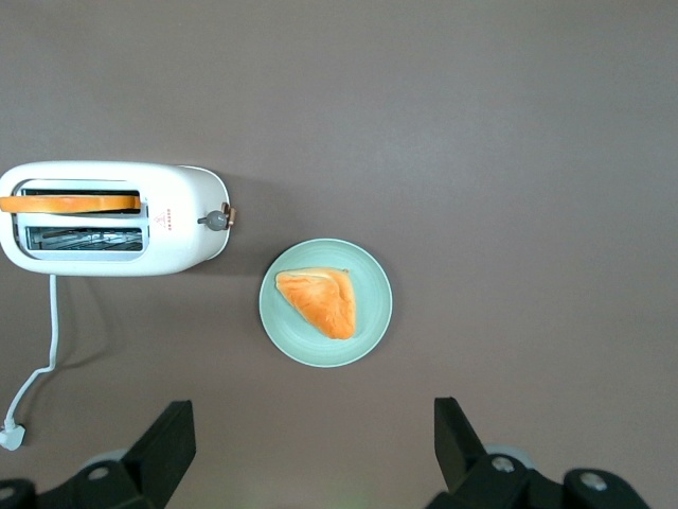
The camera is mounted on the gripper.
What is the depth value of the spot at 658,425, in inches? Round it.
It's 27 in away.
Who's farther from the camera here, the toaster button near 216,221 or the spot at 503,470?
The toaster button near 216,221 is further.
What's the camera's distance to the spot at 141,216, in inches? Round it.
Roughly 18 in.
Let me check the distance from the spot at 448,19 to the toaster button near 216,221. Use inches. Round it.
Approximately 17 in.
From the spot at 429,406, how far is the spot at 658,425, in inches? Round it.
The distance is about 15 in.
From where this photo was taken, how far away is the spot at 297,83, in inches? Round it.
Approximately 23 in.
